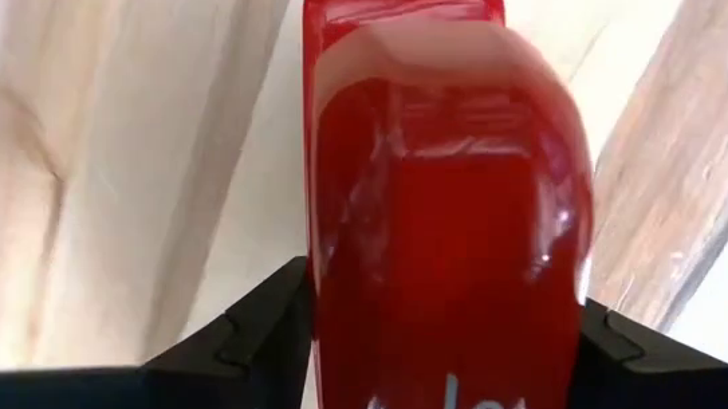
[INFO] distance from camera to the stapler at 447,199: 2.1 inches
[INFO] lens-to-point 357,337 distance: 2.5 inches
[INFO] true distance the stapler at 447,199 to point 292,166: 3.0 inches
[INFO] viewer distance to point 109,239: 5.3 inches
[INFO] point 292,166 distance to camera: 4.9 inches
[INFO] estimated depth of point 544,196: 2.2 inches
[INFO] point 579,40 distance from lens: 4.4 inches
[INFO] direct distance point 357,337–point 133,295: 4.2 inches
